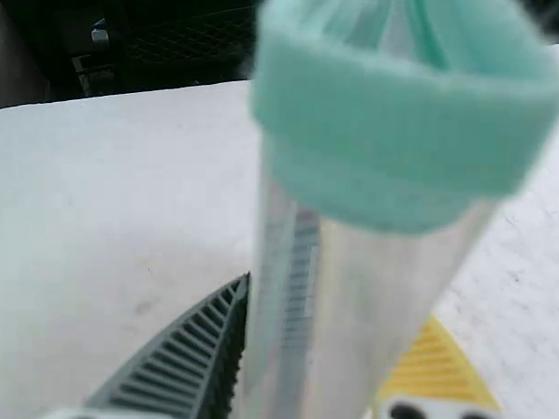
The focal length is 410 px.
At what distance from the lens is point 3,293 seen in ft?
0.906

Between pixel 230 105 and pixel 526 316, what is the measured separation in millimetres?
334

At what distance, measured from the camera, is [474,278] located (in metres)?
0.291

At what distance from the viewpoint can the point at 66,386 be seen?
23.4 cm

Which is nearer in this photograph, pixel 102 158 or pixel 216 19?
pixel 102 158

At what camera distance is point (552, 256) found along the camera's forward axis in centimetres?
30.7

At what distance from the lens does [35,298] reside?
274 millimetres

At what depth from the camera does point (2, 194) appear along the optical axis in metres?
0.342

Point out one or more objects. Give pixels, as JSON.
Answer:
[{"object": "pouch", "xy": [350, 290]}]

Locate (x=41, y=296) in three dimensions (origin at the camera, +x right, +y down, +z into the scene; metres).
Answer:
(-0.160, 0.059, 0.275)

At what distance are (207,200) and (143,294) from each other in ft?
0.321

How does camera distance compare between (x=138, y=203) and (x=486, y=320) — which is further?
(x=138, y=203)

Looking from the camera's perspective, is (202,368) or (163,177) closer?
(202,368)

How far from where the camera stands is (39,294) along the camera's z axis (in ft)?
0.904

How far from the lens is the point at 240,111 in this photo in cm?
43.7

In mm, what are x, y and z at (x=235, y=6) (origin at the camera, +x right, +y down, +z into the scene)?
(-79, -362, 730)

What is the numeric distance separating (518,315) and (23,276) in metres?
0.338
